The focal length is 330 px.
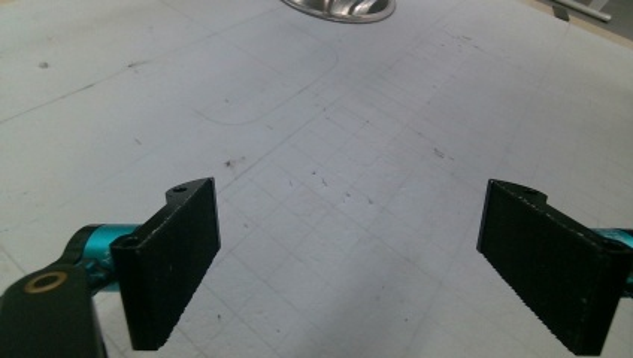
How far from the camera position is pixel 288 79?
258 millimetres

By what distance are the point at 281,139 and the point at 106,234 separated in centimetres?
15.0

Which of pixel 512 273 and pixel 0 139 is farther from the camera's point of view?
pixel 0 139

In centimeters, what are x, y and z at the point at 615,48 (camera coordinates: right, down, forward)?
(38.0, -16.5, 41.0)

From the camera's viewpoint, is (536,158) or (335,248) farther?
(536,158)

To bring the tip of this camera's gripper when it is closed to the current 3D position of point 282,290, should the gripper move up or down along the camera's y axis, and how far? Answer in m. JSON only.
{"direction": "down", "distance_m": 0.046}

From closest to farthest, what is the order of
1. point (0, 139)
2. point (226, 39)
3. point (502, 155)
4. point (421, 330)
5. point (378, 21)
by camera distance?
point (421, 330), point (0, 139), point (502, 155), point (226, 39), point (378, 21)

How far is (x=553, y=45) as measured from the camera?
385mm

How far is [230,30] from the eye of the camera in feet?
0.94

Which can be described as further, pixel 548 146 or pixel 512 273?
pixel 548 146

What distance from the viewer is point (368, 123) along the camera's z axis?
241 mm

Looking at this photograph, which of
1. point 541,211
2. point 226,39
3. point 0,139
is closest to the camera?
point 541,211

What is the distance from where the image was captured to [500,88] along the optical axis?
11.92 inches

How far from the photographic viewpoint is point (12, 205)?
16.0 cm

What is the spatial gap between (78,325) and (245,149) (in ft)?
0.54

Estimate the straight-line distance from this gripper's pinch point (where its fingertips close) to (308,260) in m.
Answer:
0.07

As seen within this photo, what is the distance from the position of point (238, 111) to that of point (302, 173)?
0.224ft

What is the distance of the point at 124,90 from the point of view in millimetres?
221

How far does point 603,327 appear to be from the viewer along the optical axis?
0.06 meters

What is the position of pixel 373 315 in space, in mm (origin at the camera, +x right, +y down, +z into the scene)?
(28, 66, 156)

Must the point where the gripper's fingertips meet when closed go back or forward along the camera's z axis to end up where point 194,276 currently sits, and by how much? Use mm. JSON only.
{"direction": "back", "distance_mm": 30}

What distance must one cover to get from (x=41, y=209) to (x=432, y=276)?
20.4cm

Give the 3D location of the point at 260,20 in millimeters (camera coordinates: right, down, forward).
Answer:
(-53, -151, 307)

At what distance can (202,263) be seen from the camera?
0.09 m

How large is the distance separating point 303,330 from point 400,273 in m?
0.06

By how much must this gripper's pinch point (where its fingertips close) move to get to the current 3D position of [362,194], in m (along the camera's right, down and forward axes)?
(0.018, 0.002, 0.086)

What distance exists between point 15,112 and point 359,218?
21.6 cm
